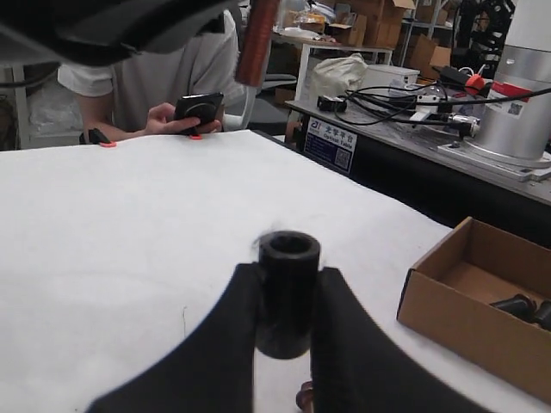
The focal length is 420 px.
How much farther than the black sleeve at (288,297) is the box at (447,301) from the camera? 19.9 cm.
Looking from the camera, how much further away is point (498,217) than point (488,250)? 10.2 cm.
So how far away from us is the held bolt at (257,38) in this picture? 12.9 cm from the camera.
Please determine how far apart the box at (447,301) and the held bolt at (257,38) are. It comes to 25.9 cm.
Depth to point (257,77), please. It's 13.5 cm away.
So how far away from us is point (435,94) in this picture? Around 71.2 cm.
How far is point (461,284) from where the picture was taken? It's 40.2 cm away.
